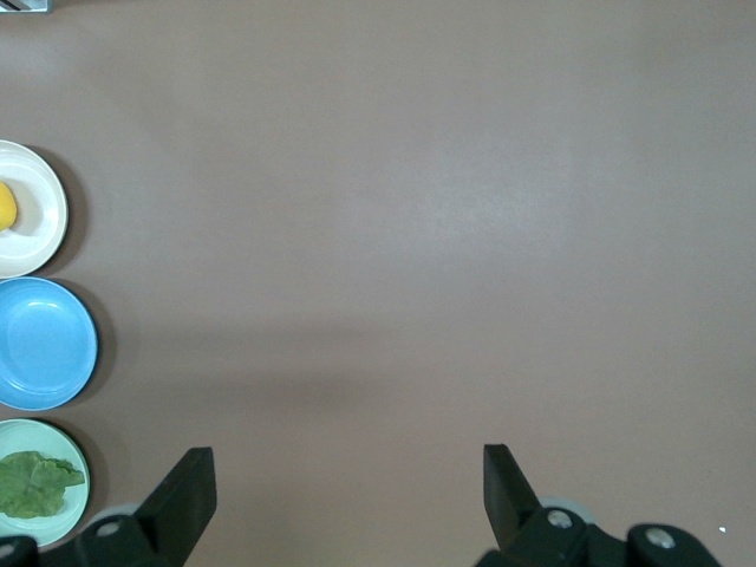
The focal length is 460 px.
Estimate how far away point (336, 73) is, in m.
0.647
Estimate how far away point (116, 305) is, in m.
0.684
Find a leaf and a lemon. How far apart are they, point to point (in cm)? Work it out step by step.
Leaf: pixel (36, 481), depth ~ 68.4 cm
Lemon: pixel (8, 212), depth ~ 64.5 cm
Offset across the image ~ 40.0 cm
Depth offset = 68.4 - 64.5 = 3.9 cm
Total distance = sqrt(offset across the image**2 + depth offset**2) = sqrt(40.0**2 + 3.9**2) = 40.2 cm
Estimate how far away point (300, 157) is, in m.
0.658
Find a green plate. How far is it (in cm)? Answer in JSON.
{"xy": [19, 434], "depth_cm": 69.0}
